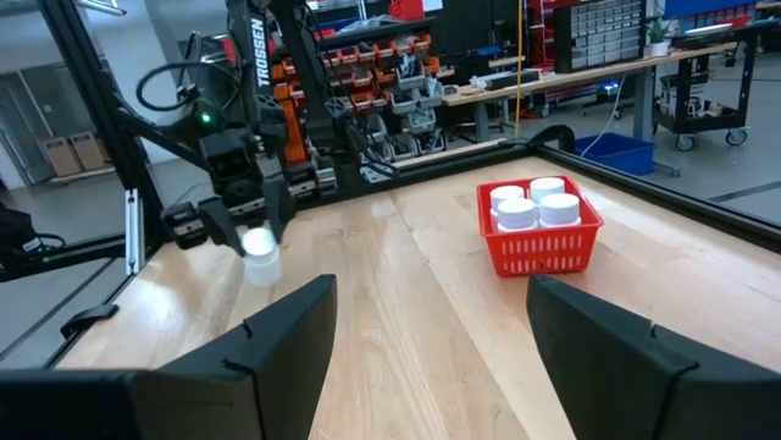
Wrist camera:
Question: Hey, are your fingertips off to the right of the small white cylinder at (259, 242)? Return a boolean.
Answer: true

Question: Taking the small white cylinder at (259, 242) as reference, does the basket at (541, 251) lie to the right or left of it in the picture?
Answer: right

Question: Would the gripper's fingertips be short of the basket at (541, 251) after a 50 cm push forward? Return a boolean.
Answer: false

